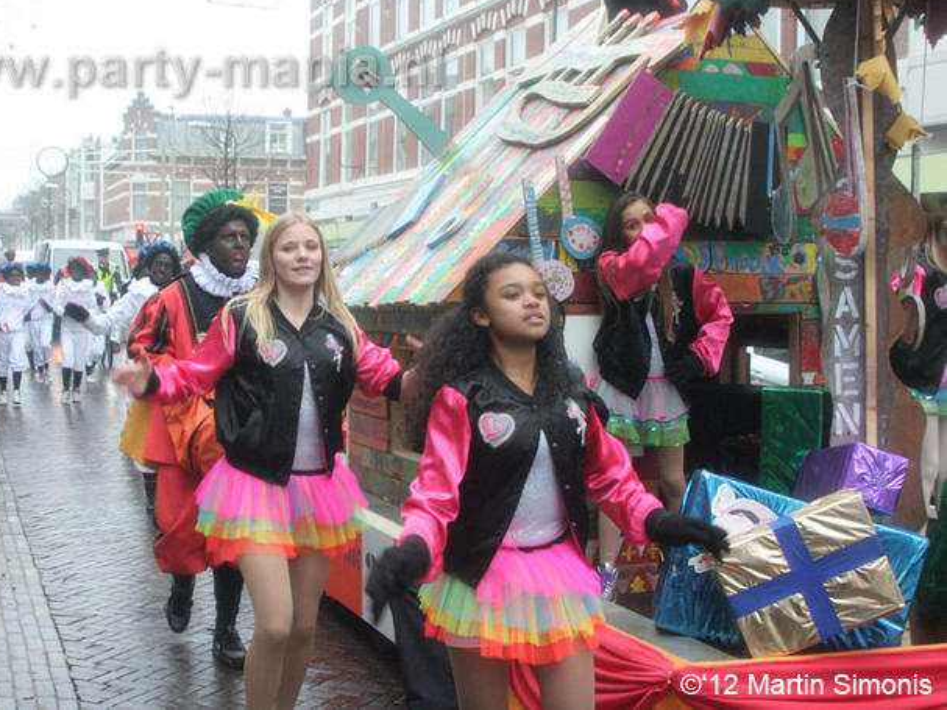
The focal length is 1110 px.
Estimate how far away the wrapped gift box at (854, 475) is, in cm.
355.1
